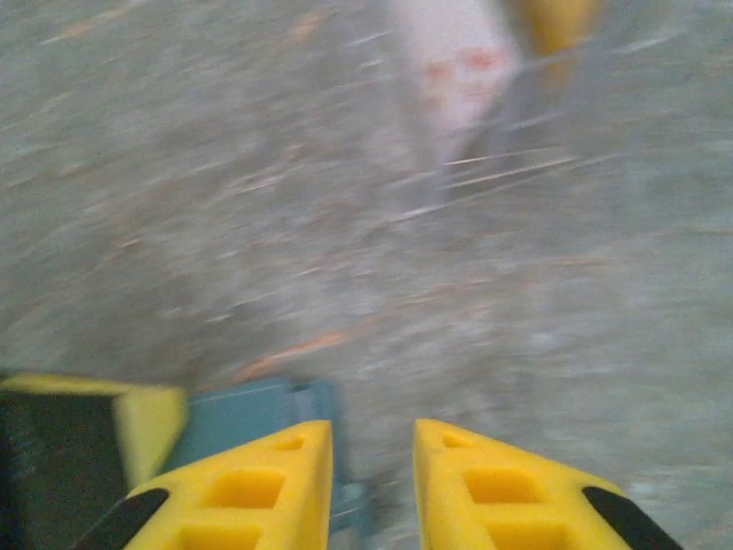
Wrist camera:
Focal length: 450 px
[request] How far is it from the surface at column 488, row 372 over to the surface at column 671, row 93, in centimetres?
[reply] Just about 13.8 centimetres.
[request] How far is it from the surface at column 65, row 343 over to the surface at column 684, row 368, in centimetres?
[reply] Just about 28.1 centimetres.
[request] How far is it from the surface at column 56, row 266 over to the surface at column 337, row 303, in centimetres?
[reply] Just about 16.7 centimetres.
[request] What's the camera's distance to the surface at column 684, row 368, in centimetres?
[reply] 15.9 centimetres.
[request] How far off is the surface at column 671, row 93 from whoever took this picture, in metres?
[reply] The camera is 0.183 metres from the surface at column 671, row 93.
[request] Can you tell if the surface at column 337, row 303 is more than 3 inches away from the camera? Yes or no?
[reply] Yes
